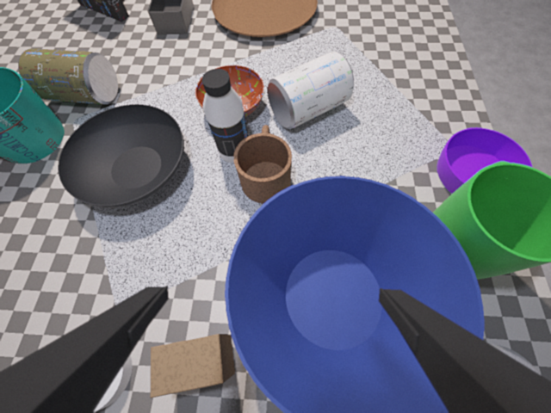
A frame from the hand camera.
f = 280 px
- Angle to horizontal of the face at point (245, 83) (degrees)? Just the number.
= 50
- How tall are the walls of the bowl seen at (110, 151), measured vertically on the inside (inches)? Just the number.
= 1.6
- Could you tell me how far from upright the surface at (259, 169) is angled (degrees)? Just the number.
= 90
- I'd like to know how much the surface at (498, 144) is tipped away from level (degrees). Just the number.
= 80
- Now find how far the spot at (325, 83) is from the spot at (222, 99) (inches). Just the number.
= 5.9
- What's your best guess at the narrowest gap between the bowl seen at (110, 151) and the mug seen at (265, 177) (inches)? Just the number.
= 2.9
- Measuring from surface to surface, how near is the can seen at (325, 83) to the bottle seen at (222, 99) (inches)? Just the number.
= 2.3
